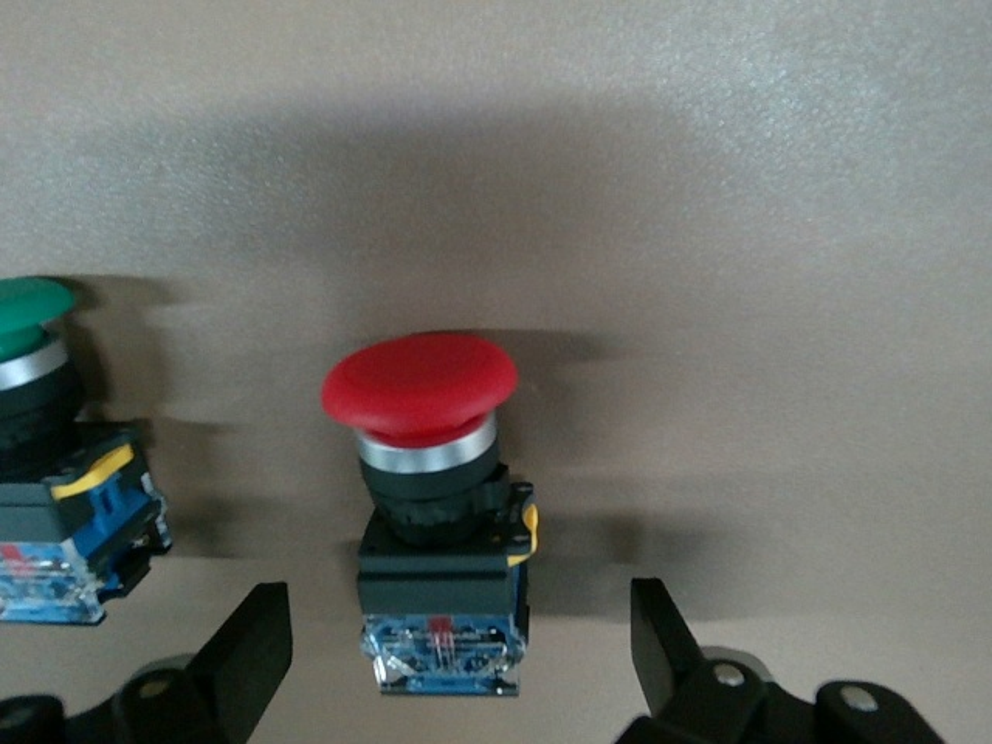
(1) How far vertically does the red cap sit from the gripper's forward line, in the gripper's own frame? Roughly is fine.
Solution: 62 millimetres up
(2) How far away is the green-capped button from the hand's fingertips? Roughly is fine.
Solution: 124 millimetres
(3) Need the left-right offset of the red cap wrt the fingertips. Roughly is fine.
Solution: 4 millimetres left
